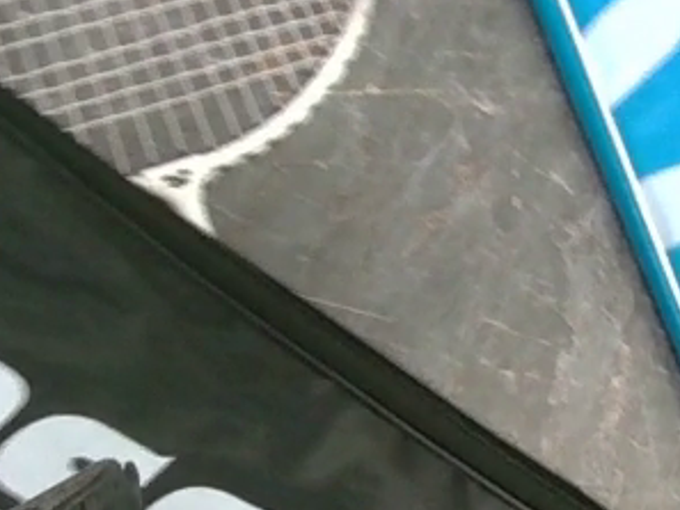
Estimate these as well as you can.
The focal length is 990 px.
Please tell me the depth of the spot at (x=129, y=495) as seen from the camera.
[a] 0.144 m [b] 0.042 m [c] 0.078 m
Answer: [a] 0.144 m
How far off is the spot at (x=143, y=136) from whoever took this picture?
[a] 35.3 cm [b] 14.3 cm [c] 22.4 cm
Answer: [a] 35.3 cm
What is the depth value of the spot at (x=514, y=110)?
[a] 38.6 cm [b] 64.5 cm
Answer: [a] 38.6 cm
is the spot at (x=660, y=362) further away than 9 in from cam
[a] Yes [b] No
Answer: [a] Yes
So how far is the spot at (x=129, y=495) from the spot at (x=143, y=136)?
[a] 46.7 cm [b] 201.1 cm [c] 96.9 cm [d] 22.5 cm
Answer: [d] 22.5 cm
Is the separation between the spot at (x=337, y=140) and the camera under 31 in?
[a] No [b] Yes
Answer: [b] Yes
